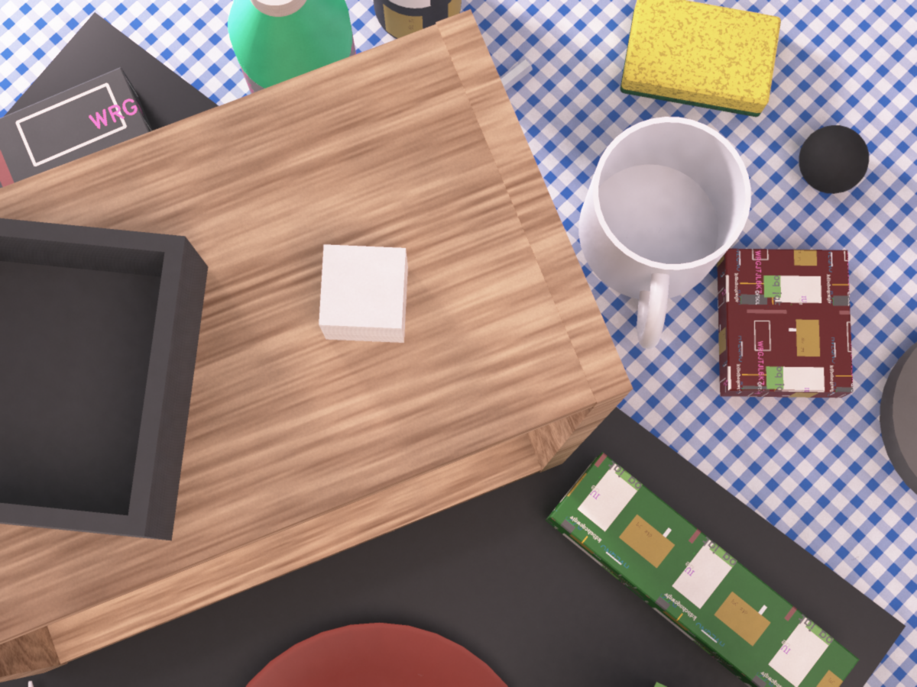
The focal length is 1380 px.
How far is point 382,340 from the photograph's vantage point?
1.610 ft

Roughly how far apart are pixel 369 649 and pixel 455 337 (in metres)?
0.318

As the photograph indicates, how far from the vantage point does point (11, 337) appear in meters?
0.491

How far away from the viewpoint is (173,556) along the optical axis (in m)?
0.481

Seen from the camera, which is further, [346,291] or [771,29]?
[771,29]

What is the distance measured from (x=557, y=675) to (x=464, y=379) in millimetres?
334

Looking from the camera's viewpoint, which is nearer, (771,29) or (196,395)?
(196,395)

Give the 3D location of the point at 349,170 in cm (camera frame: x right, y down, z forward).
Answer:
(-4.0, -6.3, 50.5)

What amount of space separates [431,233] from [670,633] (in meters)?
0.366

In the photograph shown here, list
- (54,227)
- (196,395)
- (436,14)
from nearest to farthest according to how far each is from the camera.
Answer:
(54,227) < (196,395) < (436,14)

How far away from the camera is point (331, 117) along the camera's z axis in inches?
20.03

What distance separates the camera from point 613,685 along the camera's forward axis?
0.772 metres

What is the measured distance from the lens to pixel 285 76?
27.36 inches

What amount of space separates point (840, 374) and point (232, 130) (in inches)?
16.36

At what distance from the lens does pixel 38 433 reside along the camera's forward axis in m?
0.485

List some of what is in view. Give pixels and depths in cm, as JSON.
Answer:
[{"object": "sponge", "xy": [701, 56], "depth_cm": 81.3}, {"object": "box", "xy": [696, 583], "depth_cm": 74.3}]

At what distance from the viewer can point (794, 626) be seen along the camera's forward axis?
2.427ft

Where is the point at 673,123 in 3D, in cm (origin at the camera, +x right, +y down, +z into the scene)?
(11.7, -11.9, 74.9)
